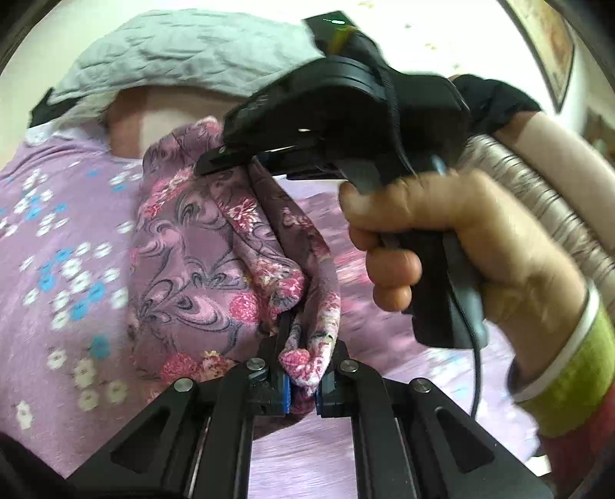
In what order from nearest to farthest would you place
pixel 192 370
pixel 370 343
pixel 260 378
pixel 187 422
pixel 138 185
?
pixel 187 422, pixel 260 378, pixel 192 370, pixel 370 343, pixel 138 185

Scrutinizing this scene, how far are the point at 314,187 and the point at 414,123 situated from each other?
389 millimetres

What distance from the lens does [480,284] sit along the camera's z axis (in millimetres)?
85

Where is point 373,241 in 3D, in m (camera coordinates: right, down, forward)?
(0.032, -0.008, 0.105)

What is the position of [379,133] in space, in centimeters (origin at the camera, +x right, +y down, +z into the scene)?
(3.2, -5.3, 8.6)

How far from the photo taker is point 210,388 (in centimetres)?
7.0

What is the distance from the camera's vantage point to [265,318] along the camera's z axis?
0.394 feet

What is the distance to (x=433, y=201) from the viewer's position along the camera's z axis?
0.280ft

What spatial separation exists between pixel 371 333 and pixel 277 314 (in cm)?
15.2

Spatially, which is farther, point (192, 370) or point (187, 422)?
point (192, 370)

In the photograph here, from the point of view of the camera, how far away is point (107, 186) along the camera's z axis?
268 mm

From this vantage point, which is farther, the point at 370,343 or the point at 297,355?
the point at 370,343

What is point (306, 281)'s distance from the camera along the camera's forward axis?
121 mm

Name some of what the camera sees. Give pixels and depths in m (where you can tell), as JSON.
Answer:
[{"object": "purple flowered bedsheet", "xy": [50, 245]}, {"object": "grey quilted blanket", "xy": [184, 50]}, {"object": "beige headboard cushion", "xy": [161, 111], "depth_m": 0.319}]

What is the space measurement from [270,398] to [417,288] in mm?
75

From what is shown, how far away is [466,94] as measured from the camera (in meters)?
0.484

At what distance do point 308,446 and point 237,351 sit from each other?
11.2 cm

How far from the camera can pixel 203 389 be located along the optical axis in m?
0.069
